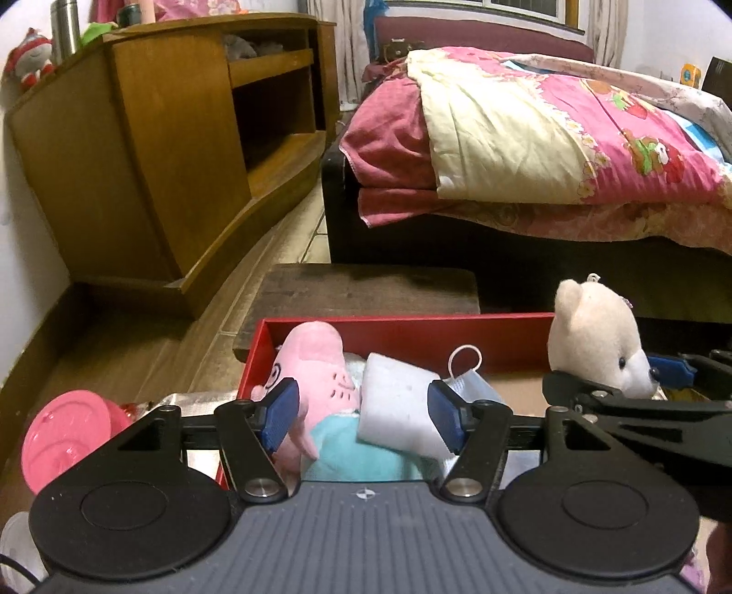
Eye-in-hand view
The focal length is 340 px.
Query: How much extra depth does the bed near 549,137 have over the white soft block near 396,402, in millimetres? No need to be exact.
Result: 115
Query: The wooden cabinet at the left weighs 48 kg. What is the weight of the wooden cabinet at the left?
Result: The wooden cabinet weighs 48 kg.
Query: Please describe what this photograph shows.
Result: The photograph shows a black gripper in front of a red-sided box holding soft items, with a wooden cabinet and a bed covered in colourful bedding in the background.
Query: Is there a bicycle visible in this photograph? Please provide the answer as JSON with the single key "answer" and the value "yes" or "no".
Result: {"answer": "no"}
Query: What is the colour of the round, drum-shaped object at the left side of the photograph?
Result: Pinkish red
